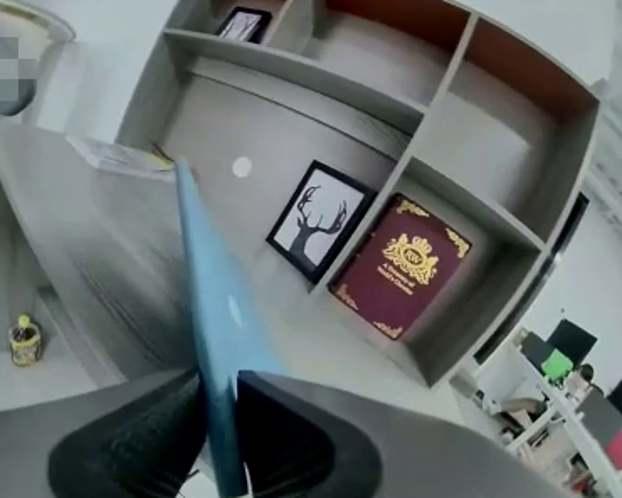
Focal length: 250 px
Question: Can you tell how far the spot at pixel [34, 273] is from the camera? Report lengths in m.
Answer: Approximately 0.413 m.

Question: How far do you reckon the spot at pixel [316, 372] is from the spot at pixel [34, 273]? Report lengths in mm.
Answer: 748 mm or so.

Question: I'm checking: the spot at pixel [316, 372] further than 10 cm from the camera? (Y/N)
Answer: Y

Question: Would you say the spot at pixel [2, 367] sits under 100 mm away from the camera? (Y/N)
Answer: N

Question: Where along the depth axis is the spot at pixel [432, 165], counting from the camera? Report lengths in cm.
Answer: Somewhere near 36.9 cm.

